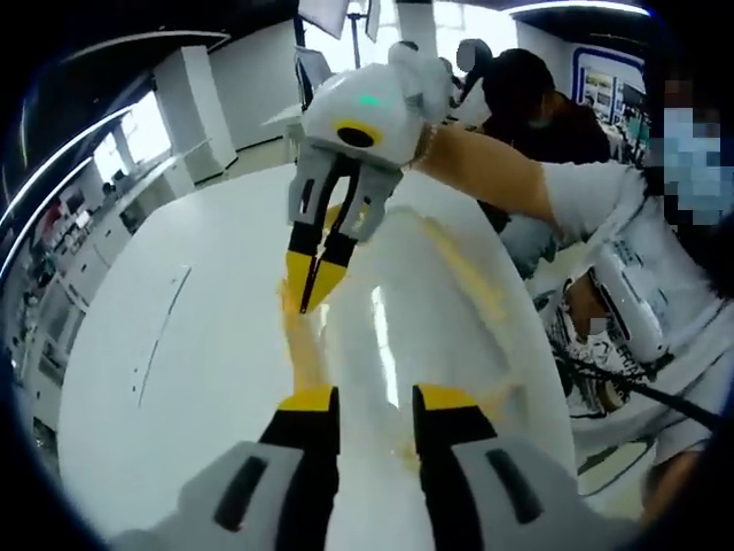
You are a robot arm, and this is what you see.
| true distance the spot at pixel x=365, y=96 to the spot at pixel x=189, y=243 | 0.566 m |
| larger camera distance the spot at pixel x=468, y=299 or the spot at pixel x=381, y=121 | The spot at pixel x=468, y=299 |
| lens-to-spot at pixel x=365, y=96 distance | 0.097 m |
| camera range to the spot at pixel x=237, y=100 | 3.186 m |
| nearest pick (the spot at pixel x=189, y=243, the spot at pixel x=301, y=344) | The spot at pixel x=301, y=344 |
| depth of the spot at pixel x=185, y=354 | 0.263 m |
